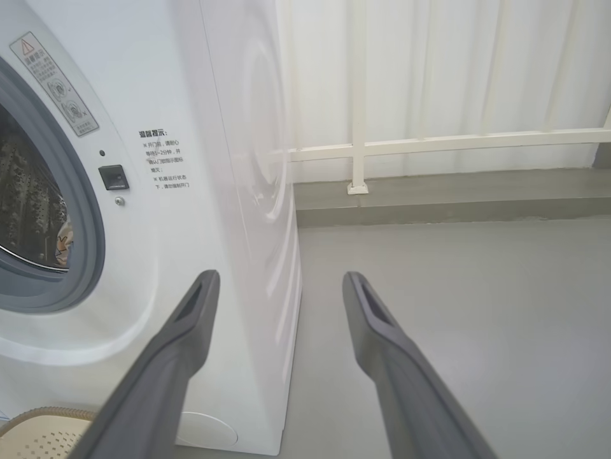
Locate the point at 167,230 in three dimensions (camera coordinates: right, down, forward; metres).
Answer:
(-0.122, 0.001, 0.265)

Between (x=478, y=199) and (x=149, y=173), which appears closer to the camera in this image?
(x=149, y=173)

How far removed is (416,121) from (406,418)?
47.20 inches

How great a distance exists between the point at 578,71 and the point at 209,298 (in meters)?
1.37

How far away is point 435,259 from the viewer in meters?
0.94

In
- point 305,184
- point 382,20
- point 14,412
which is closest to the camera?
point 14,412

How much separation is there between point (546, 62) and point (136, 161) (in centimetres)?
125.5

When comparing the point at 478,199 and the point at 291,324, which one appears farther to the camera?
the point at 478,199

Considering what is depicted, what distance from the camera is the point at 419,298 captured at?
79.5 centimetres

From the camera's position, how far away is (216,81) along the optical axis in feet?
0.83

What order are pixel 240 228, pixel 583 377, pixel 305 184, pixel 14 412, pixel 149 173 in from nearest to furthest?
pixel 149 173 → pixel 240 228 → pixel 14 412 → pixel 583 377 → pixel 305 184

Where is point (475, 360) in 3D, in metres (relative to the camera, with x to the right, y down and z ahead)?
(0.331, 0.257, 0.625)

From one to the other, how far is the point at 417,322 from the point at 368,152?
0.65 metres

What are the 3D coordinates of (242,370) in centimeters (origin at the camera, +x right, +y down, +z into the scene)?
(-7.4, 16.6, 35.0)

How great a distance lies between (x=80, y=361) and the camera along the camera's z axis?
0.37m

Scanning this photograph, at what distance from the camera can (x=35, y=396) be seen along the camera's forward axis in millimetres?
427

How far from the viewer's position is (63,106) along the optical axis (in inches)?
9.36

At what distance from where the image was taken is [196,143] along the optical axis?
0.755 ft

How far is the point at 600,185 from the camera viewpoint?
1.10 m

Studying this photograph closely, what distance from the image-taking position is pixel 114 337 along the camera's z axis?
362 millimetres

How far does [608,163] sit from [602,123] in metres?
0.21

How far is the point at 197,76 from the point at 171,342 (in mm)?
208

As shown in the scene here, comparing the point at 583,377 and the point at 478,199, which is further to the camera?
the point at 478,199
